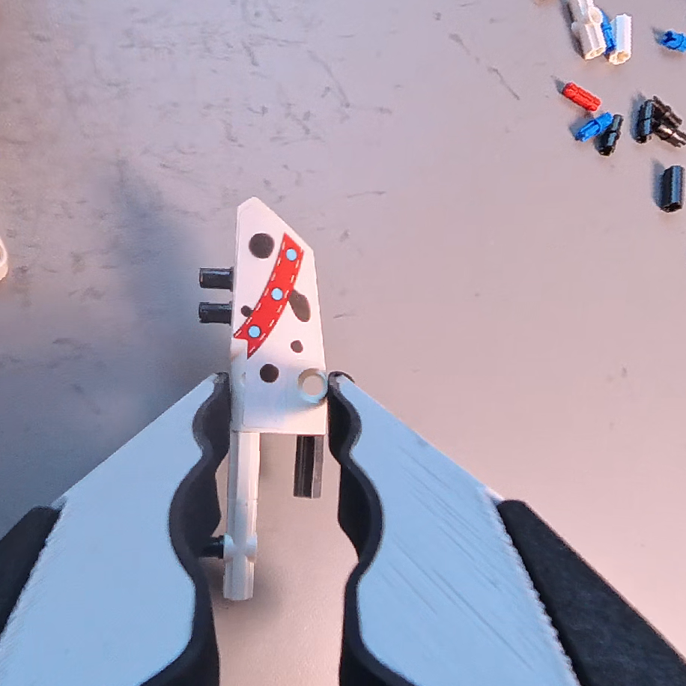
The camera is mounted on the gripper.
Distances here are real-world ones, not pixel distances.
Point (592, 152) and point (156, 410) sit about 0.194 meters from each other.
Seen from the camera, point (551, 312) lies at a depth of 0.223 meters.
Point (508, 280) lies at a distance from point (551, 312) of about 0.020 meters.
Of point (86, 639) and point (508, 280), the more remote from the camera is point (508, 280).
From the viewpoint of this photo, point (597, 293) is 0.236 meters away.
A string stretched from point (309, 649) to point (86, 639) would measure 0.100 meters.
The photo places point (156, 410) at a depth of 0.150 meters.
